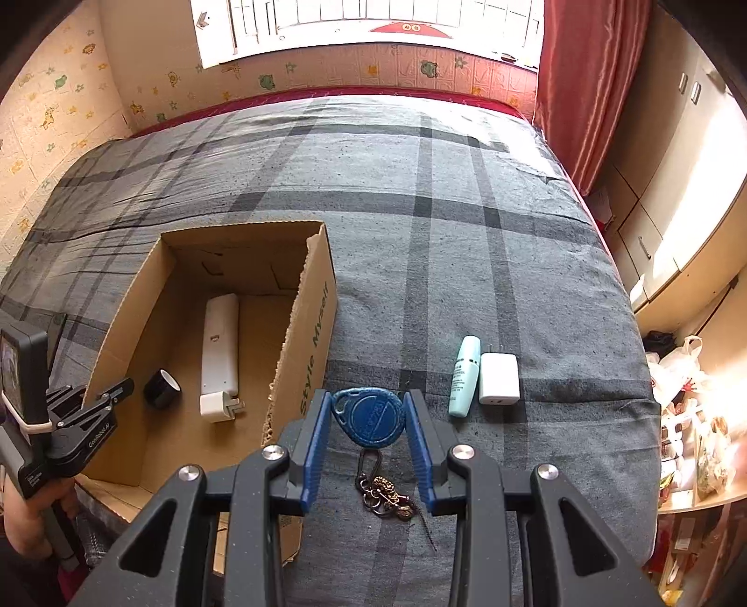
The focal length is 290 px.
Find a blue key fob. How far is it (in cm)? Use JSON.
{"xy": [369, 413], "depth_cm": 12.1}
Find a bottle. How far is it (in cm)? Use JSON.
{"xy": [468, 359], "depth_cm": 28.4}
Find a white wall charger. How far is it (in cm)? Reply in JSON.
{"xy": [499, 370], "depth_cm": 27.5}
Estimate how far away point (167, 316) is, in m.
0.296
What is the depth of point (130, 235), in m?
0.450
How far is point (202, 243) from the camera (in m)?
0.281
